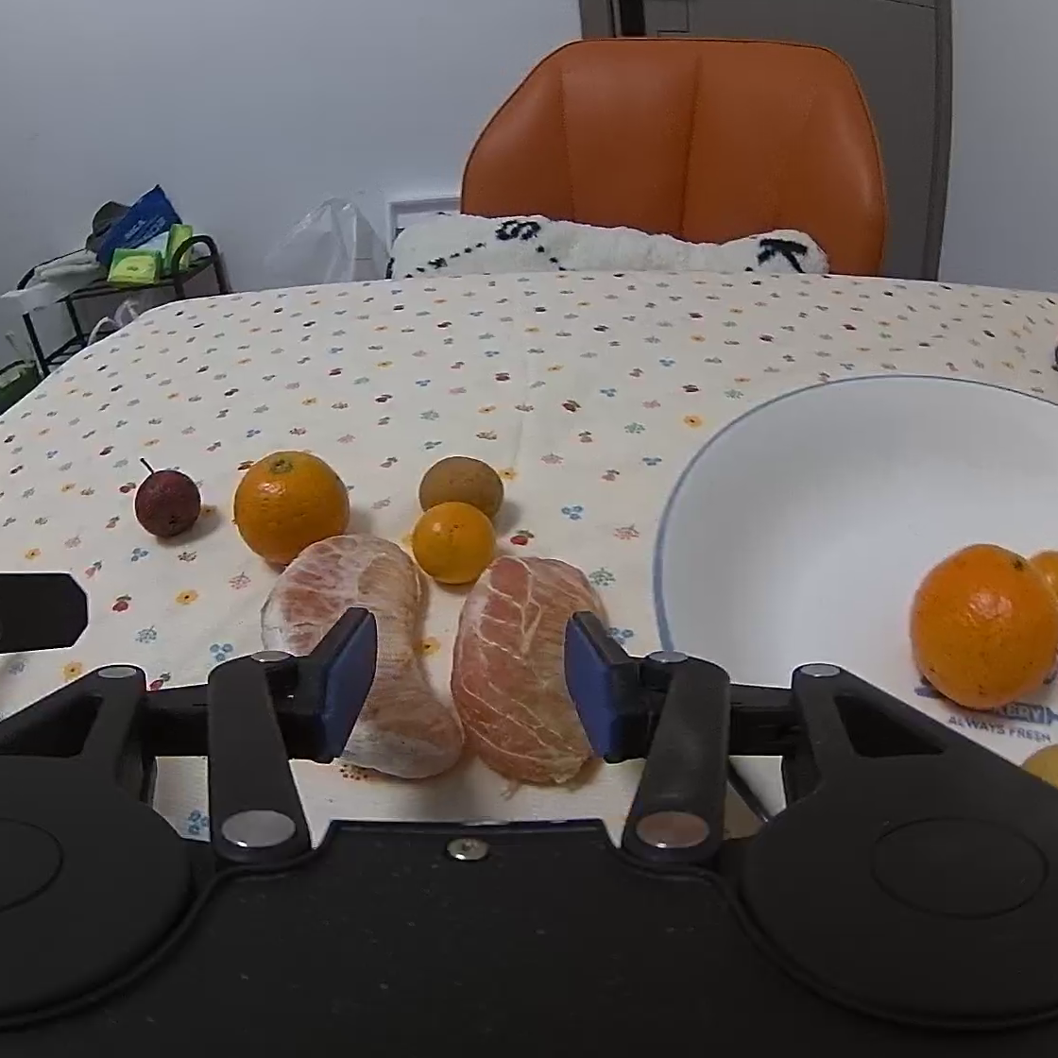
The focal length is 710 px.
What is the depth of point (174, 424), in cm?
33.6
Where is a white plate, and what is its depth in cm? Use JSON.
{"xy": [801, 535], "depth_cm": 19.5}
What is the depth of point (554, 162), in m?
0.75
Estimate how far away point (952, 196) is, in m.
1.30
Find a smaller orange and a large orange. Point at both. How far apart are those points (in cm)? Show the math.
Smaller orange: at (454, 535), depth ≈ 20.9 cm
Large orange: at (984, 620), depth ≈ 13.1 cm
Gap across the image ≈ 12.7 cm
Depth gap = 20.9 − 13.1 = 7.8 cm
Distance = √(gap across the image² + depth gap²) = √(12.7² + 7.8²) = 14.9 cm
